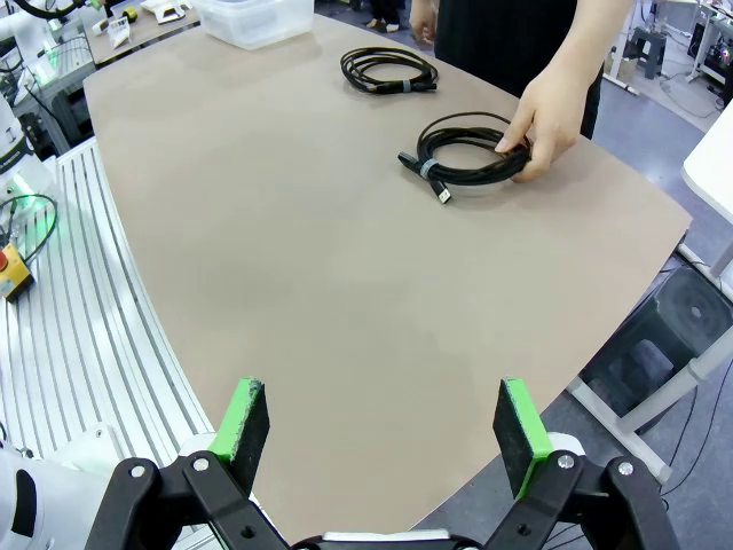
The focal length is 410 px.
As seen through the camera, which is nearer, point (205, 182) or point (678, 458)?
point (205, 182)

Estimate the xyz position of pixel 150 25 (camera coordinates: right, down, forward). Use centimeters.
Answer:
(-107.1, -128.0, 155.1)

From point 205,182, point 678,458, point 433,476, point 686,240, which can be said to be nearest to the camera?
point 433,476

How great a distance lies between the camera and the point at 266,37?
2.426 feet

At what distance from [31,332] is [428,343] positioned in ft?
2.124

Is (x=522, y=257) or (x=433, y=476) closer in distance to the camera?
(x=433, y=476)

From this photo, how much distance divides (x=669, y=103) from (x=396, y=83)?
10.544ft

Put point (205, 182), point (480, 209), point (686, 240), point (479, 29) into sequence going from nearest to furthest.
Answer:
point (480, 209)
point (205, 182)
point (479, 29)
point (686, 240)

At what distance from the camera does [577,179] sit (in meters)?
0.466

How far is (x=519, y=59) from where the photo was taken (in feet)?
2.062

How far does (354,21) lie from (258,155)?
129.59 inches

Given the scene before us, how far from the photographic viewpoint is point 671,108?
239.8 centimetres

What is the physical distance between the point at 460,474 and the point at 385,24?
135.68 inches

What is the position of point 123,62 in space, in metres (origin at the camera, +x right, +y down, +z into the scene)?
(-0.639, -0.582, 0.833)

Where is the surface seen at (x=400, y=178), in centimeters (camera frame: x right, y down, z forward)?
(3.8, -12.5, 47.0)

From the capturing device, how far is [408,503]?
0.869 feet

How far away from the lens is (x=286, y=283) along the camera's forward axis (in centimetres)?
38.4

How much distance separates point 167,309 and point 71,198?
621 mm

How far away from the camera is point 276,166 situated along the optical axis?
49.4 cm

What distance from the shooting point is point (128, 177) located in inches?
20.05

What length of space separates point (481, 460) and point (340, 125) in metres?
0.455

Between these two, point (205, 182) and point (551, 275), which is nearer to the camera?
point (551, 275)

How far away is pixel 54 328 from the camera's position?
0.534 metres
